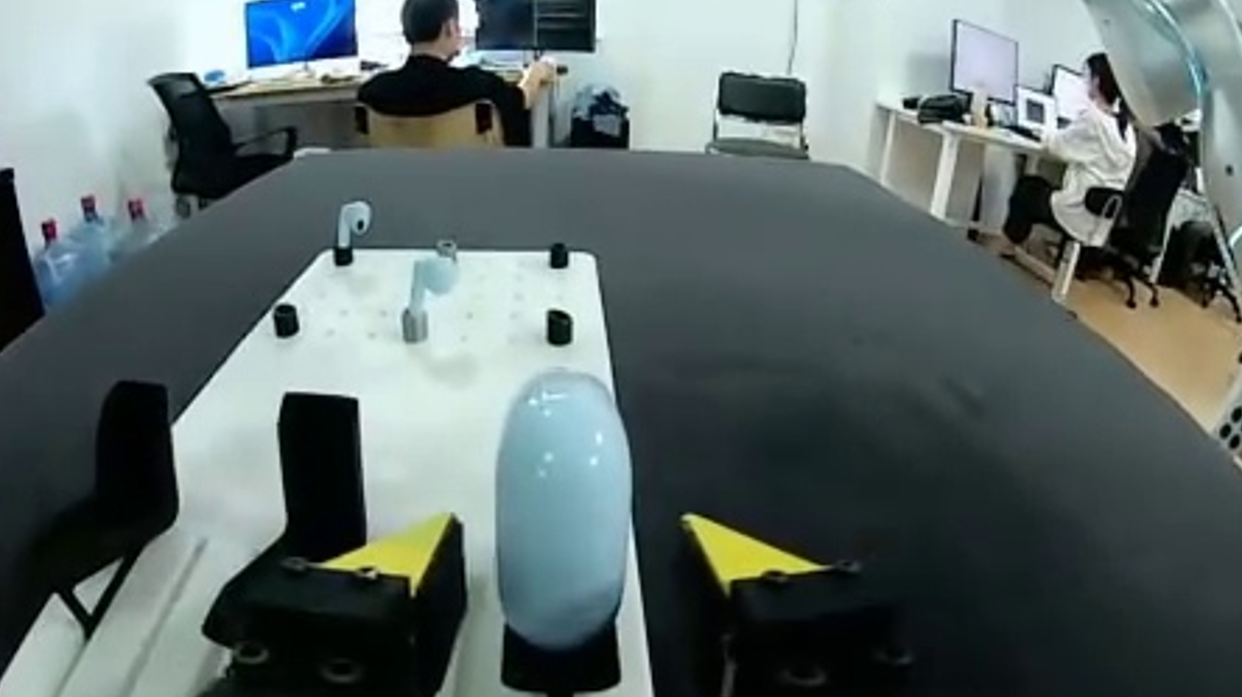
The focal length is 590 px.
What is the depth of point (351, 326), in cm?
25.1
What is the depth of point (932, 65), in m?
2.266
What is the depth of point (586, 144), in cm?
251.8
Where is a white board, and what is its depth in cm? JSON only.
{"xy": [488, 351], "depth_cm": 23.6}
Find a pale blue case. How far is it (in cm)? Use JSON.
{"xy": [566, 488], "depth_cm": 8.8}
